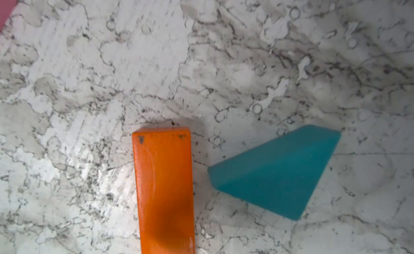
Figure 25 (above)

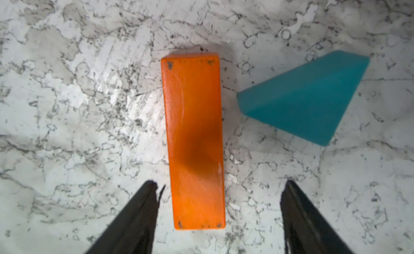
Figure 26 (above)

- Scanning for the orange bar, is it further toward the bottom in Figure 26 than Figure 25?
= no
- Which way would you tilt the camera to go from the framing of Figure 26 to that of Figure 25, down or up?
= up
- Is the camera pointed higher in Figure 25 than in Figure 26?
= yes
